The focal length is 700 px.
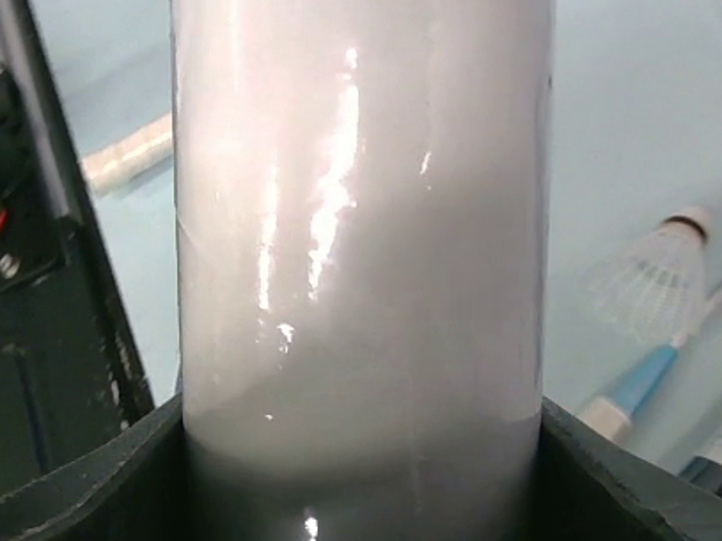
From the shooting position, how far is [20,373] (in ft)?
1.511

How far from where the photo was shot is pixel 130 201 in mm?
503

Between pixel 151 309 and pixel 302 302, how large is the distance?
392 mm

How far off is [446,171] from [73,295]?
440 mm

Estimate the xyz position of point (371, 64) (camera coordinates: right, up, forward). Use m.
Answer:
(0.001, 0.026, 0.091)

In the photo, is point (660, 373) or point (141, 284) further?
point (141, 284)

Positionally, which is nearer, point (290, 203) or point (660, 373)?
point (290, 203)

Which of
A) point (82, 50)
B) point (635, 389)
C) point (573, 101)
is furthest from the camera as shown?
point (82, 50)

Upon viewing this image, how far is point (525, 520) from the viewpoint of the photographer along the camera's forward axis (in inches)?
4.37

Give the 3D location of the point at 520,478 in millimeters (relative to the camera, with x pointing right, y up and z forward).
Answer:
(25, -33, 107)

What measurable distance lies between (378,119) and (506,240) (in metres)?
0.025

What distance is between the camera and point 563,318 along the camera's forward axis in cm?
40.1

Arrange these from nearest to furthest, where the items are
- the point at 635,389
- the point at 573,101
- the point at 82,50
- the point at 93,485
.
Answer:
the point at 93,485 → the point at 635,389 → the point at 573,101 → the point at 82,50

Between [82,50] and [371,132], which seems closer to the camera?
[371,132]

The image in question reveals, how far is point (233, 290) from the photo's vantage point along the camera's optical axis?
98 millimetres

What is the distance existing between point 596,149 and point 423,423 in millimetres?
388

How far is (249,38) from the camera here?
94 mm

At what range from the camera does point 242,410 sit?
0.324ft

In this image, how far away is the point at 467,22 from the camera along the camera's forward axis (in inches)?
3.66

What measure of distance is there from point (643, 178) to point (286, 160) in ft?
1.261

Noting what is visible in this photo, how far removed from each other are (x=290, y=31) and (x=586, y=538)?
8.0 cm

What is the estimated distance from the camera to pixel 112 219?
1.649 feet

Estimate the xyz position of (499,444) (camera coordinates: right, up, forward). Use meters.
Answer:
(0.021, -0.026, 0.102)
